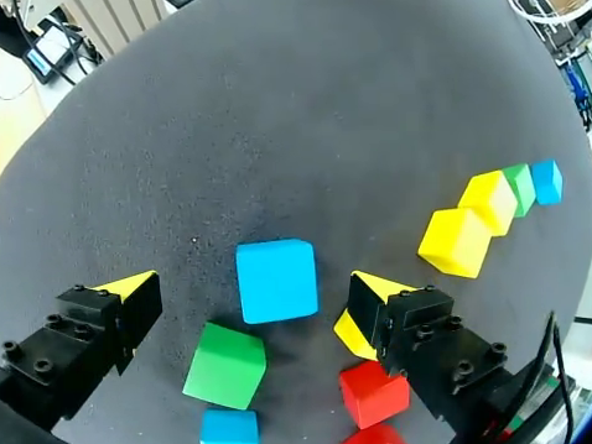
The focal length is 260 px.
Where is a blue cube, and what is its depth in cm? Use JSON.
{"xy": [276, 280], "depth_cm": 9.3}
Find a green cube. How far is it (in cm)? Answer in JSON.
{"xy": [224, 365], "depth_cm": 8.6}
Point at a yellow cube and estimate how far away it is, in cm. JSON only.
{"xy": [351, 333], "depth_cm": 10.4}
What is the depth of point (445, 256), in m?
0.108
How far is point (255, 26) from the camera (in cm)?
14.5
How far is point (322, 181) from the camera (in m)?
0.133
